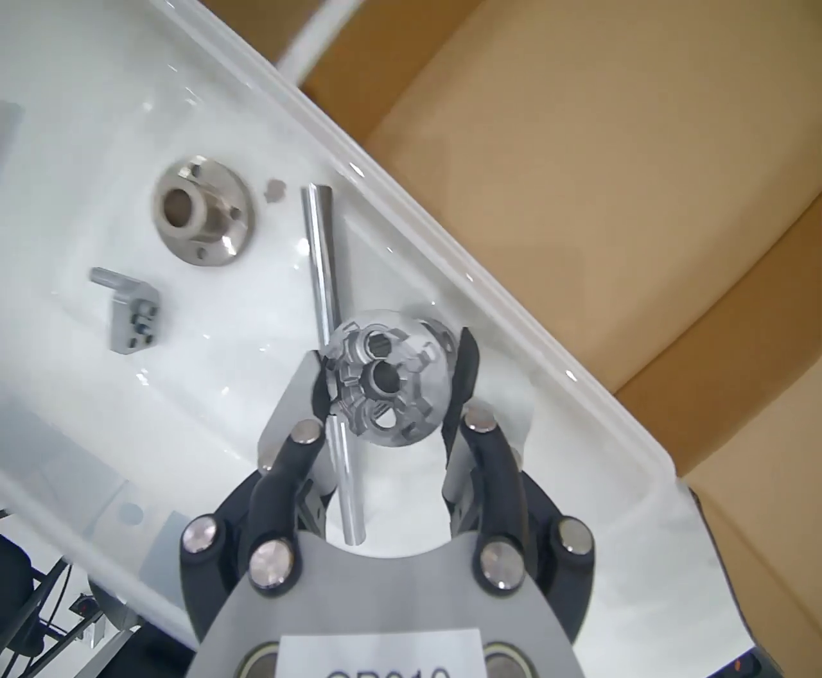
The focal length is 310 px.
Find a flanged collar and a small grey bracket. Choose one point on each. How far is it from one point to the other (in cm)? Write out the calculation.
Flanged collar: pixel (201, 214), depth ~ 15.1 cm
Small grey bracket: pixel (131, 311), depth ~ 17.0 cm
Difference across the image ~ 7.2 cm
Depth difference = 17.0 - 15.1 = 1.9 cm
Straight-line distance = sqrt(difference across the image**2 + depth difference**2) = sqrt(7.2**2 + 1.9**2) = 7.4 cm
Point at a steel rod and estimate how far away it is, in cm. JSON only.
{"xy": [320, 257], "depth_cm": 16.3}
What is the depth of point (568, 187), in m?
0.172
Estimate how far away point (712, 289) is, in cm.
17.5
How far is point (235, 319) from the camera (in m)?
0.190
